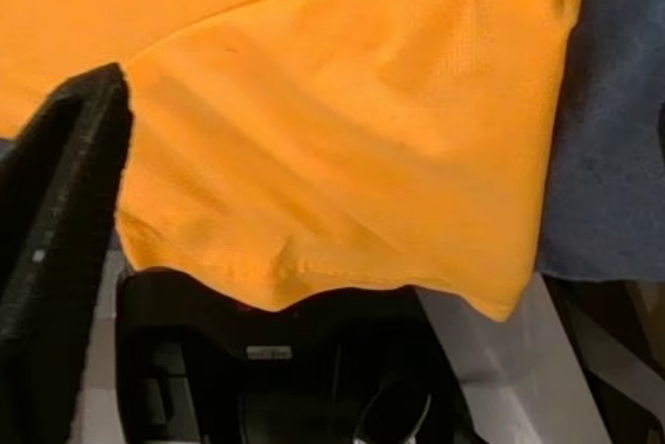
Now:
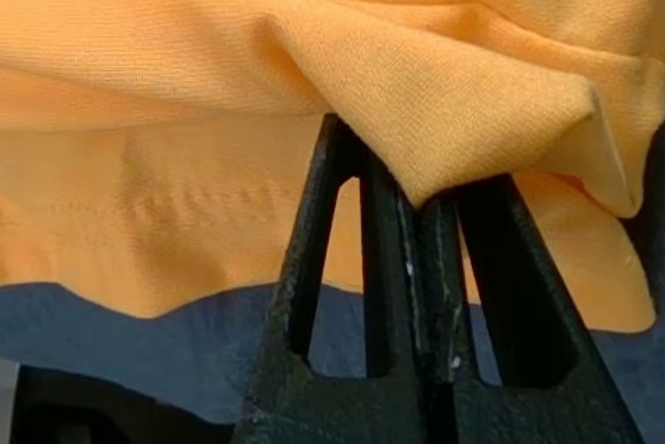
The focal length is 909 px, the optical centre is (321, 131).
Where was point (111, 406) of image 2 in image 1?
[199, 320]
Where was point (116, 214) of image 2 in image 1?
[264, 122]
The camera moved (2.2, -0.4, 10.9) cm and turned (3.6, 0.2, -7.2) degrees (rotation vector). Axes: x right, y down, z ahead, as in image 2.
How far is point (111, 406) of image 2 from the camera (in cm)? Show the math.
Match in image 1: (199, 320)
Lens distortion: small
Corrected for the turn = (199, 320) rotated by (-3.6, -0.2, 7.2) degrees = (167, 363)
Disparity in x = 167 − 111 = 56 px
Pixels from centre = 167 − 321 = -154 px
Depth = (focal length × move right − pixels from centre × move ahead) / disparity = (909 × 2.2 − (-154) × 10.9) / 56 = (1999.8 − (-1678.6)) / 56 = 3678.4 / 56 = 65.7 cm
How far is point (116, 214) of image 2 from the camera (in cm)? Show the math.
Match in image 1: (264, 122)
Lens distortion: small
Corrected for the turn = (264, 122) rotated by (-3.6, -0.2, 7.2) degrees = (259, 172)
Disparity in x = 259 − 116 = 143 px
Pixels from centre = 259 − 321 = -62 px
Depth = (focal length × move right − pixels from centre × move ahead) / disparity = (909 × 2.2 − (-62) × 10.9) / 143 = (1999.8 − (-675.8)) / 143 = 2675.6 / 143 = 18.7 cm
